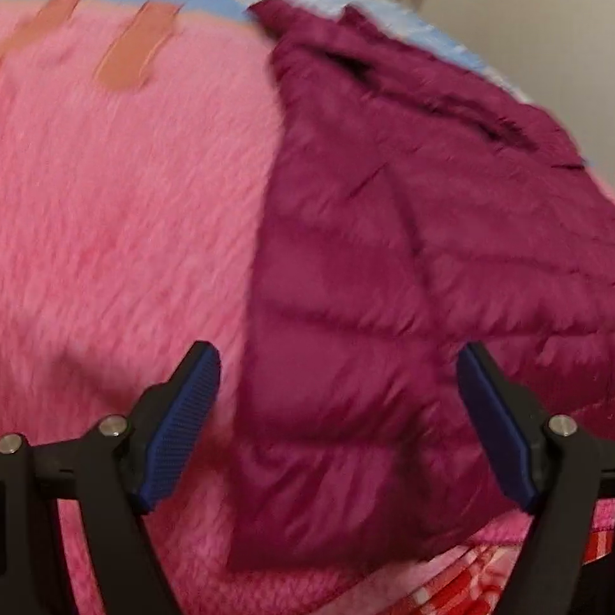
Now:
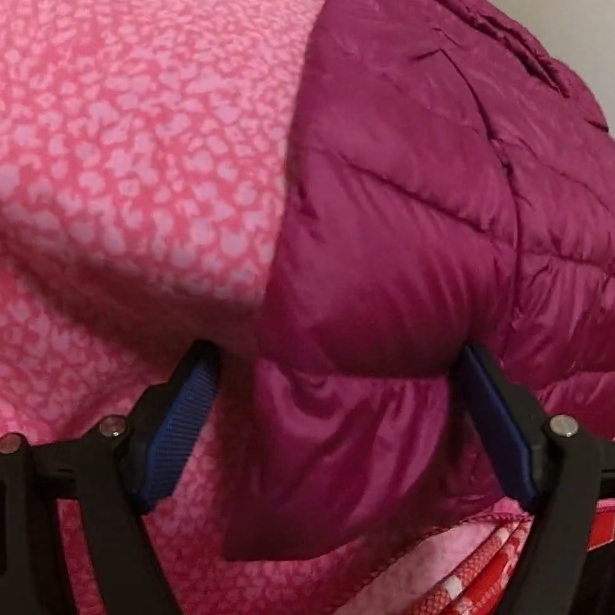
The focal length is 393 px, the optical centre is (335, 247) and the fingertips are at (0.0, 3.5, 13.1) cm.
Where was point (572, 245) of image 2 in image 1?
[493, 325]
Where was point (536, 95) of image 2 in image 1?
[488, 171]
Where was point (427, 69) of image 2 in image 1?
[362, 200]
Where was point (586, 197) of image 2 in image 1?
[519, 272]
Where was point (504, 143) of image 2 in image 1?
[426, 255]
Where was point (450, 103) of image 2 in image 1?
[377, 232]
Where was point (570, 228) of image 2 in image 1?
[491, 311]
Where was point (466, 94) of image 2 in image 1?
[393, 217]
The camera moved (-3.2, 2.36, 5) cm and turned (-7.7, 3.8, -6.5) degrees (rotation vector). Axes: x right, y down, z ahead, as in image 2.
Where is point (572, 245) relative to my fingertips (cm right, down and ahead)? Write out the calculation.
Same point in image 1: (493, 325)
Lens distortion: too large to triangulate
Estimated depth ~ 13.8 cm
Right of the camera ~ 9.6 cm
Down from the camera ~ -0.1 cm
Offset = (right, down, depth) - fingertips = (9.6, -0.1, 13.8) - (0.0, 3.5, 13.1) = (9.6, -3.6, 0.7) cm
Would closing now pinch that exact spot? no
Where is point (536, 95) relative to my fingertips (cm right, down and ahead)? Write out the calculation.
Same point in image 1: (488, 171)
Lens distortion: too large to triangulate
Estimated depth ~ 22.9 cm
Right of the camera ~ 13.8 cm
Down from the camera ~ -10.4 cm
Offset = (right, down, depth) - fingertips = (13.8, -10.4, 22.9) - (0.0, 3.5, 13.1) = (13.8, -13.9, 9.8) cm
Would closing now pinch that exact spot? no
